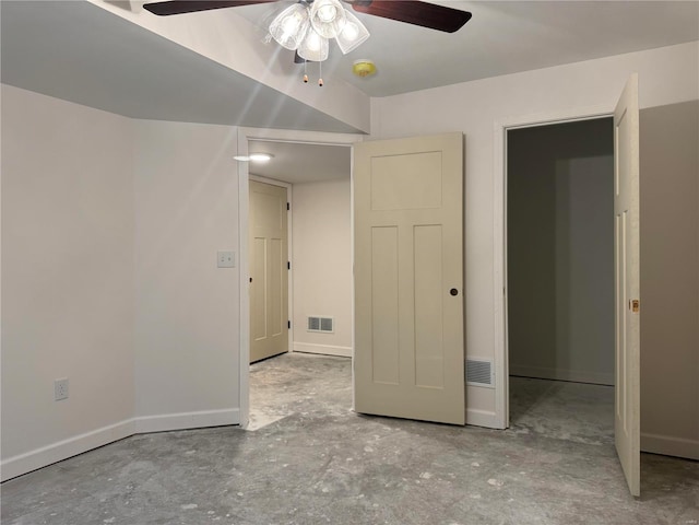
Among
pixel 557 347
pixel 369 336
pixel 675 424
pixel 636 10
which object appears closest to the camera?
pixel 636 10

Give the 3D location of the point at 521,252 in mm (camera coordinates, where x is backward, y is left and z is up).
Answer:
(-4500, -1595, 96)

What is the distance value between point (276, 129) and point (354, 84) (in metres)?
0.59

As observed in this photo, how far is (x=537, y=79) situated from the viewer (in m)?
2.95

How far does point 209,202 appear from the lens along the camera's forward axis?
3.15 m

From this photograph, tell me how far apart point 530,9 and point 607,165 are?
2380 millimetres

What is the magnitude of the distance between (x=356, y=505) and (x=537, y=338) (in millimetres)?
2859

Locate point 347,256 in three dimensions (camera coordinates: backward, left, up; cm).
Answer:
(-532, 2, 7)

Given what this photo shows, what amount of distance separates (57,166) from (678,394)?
3.59m

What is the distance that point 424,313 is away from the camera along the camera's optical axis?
3176mm

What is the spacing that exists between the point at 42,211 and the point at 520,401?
3.37 m

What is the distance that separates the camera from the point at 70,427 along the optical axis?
2707 mm

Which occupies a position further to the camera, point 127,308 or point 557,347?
point 557,347

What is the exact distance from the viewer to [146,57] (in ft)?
6.82

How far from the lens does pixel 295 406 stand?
3.54 metres

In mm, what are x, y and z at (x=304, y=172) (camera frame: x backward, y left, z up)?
(-4852, 453, 901)

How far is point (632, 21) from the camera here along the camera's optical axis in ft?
7.68

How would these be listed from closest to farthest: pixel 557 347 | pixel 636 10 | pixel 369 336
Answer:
pixel 636 10 < pixel 369 336 < pixel 557 347

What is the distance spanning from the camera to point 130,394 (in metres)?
3.04

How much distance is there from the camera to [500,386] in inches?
121

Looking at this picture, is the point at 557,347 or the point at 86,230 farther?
the point at 557,347

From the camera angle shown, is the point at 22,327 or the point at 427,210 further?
the point at 427,210

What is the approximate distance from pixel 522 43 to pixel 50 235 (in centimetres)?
272
